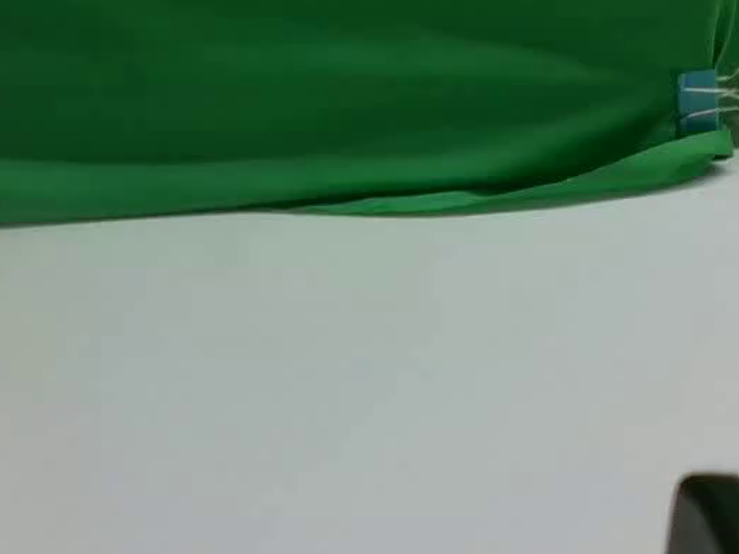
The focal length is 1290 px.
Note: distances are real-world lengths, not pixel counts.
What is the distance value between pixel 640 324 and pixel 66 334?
0.22m

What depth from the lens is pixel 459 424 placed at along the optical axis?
0.44 metres

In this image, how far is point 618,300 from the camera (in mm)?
511

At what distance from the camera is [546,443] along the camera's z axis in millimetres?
429

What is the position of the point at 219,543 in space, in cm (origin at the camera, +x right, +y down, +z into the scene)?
(-4.6, 8.1, 39.4)

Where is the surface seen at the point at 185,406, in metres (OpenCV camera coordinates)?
(-0.066, 0.047, 0.460)

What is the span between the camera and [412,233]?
57.8cm

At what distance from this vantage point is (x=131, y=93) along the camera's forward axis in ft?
1.91

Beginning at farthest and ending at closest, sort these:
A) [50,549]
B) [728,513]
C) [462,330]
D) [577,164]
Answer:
[577,164] > [462,330] > [50,549] > [728,513]

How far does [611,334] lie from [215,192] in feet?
0.68

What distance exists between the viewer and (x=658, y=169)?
1.970ft

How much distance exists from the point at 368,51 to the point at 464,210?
0.277ft

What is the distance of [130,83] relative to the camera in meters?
0.58

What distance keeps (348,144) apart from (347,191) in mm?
22

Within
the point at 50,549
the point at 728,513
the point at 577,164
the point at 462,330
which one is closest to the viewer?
the point at 728,513

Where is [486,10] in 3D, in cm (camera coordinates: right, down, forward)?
(5.2, -11.9, 57.8)

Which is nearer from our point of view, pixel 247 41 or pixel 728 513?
pixel 728 513

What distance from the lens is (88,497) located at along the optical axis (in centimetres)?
41.6

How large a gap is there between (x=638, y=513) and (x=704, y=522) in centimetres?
30.1

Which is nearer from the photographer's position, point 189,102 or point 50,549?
point 50,549

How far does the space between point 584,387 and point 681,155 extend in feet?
0.60

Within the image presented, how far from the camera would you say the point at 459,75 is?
58.7 centimetres
